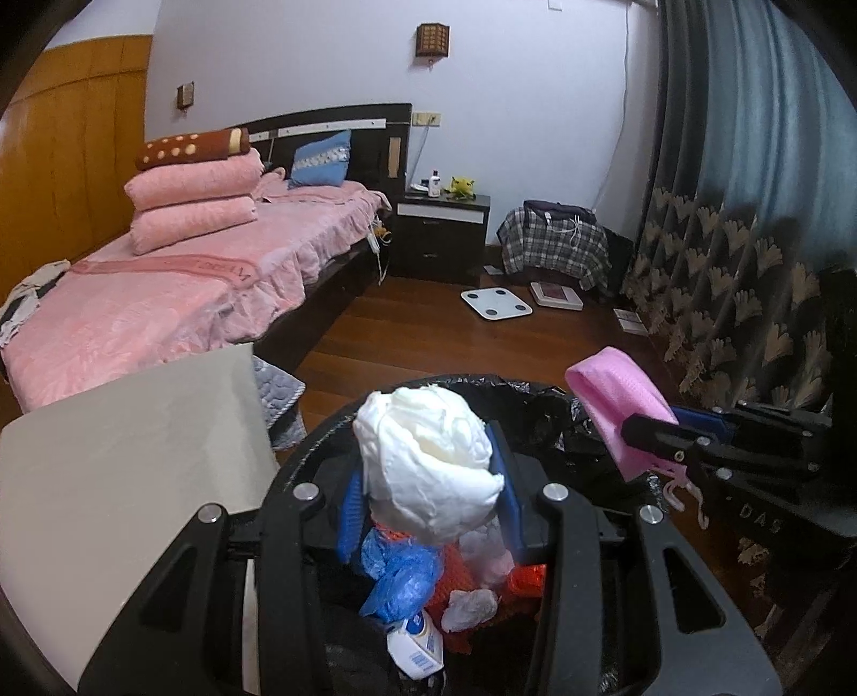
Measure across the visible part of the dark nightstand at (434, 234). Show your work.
Real size ≈ 51.7 cm
Edges: (389, 228), (485, 242)
Size in the image = sqrt((485 - 389)^2 + (242 - 228)^2) = 97 px
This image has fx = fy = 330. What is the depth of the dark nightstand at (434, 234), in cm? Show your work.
Distance = focal length * real size / size in the image = 330 * 51.7 / 97 = 175.9 cm
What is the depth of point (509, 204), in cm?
182.0
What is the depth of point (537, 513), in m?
0.073
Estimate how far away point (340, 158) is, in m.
1.593
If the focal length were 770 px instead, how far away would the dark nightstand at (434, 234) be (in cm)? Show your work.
Distance = focal length * real size / size in the image = 770 * 51.7 / 97 = 410.4 cm
